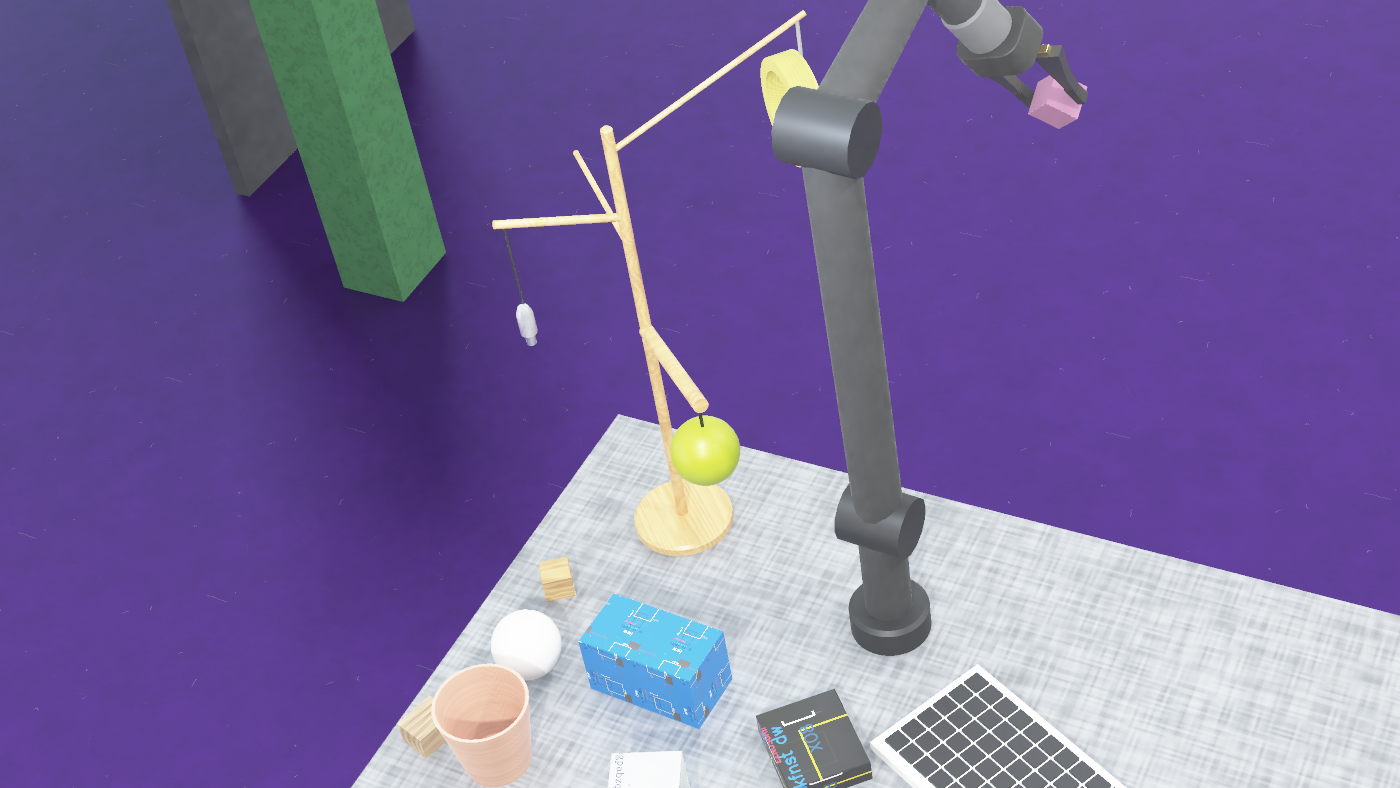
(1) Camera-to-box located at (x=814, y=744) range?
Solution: 177 centimetres
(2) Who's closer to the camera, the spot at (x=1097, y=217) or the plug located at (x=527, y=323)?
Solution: The plug located at (x=527, y=323)
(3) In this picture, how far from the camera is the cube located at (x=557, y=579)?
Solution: 195 centimetres
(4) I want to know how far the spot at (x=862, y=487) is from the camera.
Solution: 173 centimetres
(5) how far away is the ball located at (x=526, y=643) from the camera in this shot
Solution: 186 centimetres
